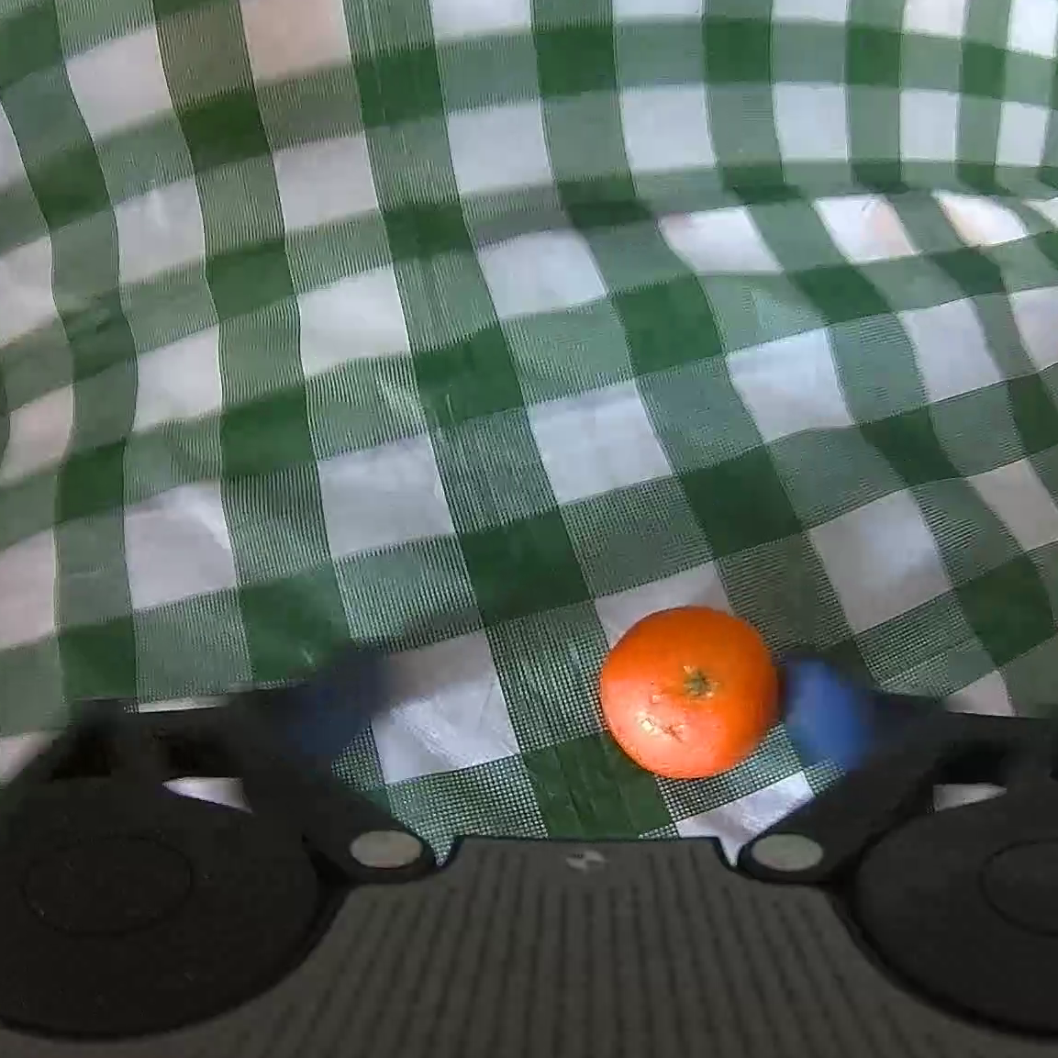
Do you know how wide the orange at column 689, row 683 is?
3.6 cm

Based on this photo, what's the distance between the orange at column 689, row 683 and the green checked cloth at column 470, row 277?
13.3 cm

